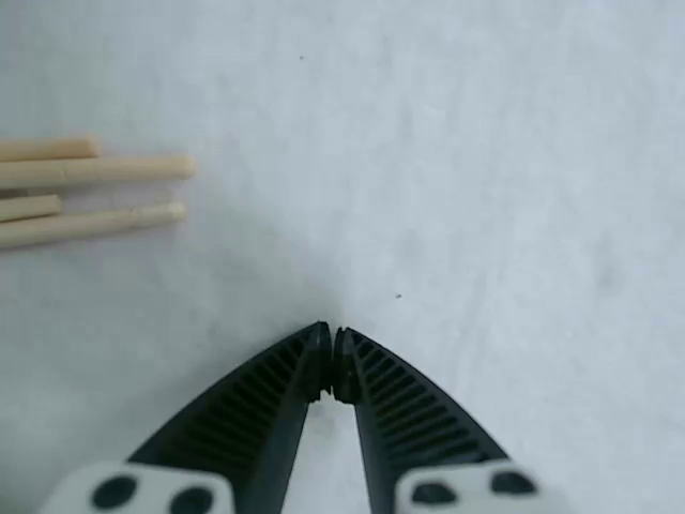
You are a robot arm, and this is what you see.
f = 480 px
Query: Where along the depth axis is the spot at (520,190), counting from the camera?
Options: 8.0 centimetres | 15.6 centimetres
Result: 15.6 centimetres
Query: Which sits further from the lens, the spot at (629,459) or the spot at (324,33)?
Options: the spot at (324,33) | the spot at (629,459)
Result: the spot at (629,459)
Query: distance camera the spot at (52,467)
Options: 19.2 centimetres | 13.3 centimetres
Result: 13.3 centimetres
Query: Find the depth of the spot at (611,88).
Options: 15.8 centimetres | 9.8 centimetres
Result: 15.8 centimetres
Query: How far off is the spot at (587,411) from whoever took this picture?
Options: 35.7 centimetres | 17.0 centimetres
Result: 17.0 centimetres
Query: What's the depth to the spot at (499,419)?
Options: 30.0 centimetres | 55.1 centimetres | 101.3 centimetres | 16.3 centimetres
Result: 16.3 centimetres
